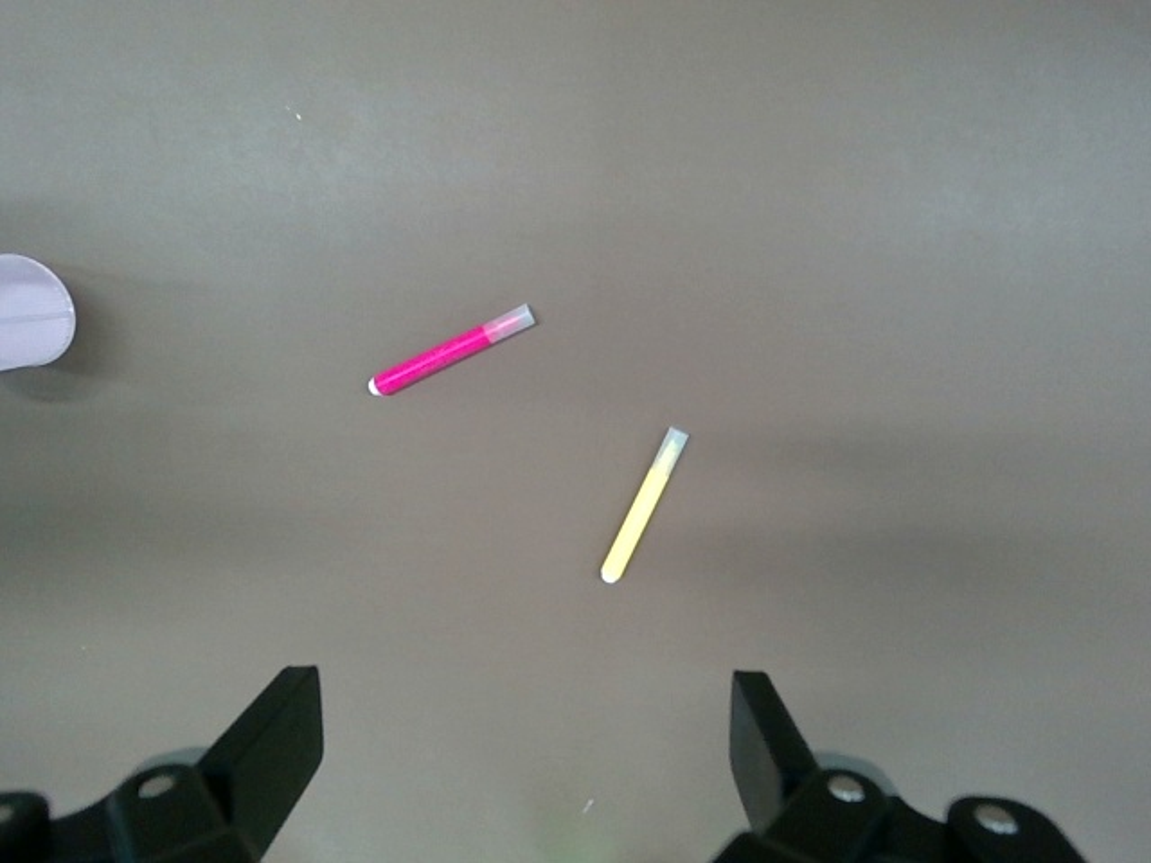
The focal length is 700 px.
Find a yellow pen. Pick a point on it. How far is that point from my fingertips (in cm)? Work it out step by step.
Where the fingertips would meet: pixel (534, 687), depth ~ 16.4 cm
Yellow pen: pixel (660, 468), depth ~ 53.0 cm
Ahead = object depth - fingertip depth = 53.0 - 16.4 = 36.6 cm
Right of the fingertips ~ 7.2 cm
Down from the fingertips ~ -3.4 cm
Straight-line distance = sqrt(ahead**2 + right**2 + down**2) = sqrt(36.6**2 + 7.2**2 + (-3.4)**2) = 37.5 cm
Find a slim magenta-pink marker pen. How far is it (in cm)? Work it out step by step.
Pixel: (481, 337)
Edges: (369, 391), (529, 313)
Size in pixels = sqrt((529 - 369)**2 + (391 - 313)**2) = 178 px
True size ~ 13.2 cm
Depth = focal length * true size / size in pixels = 700 * 13.2 / 178 = 51.9 cm
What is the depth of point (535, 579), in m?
0.560
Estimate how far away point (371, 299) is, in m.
0.512
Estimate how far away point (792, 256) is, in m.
0.498
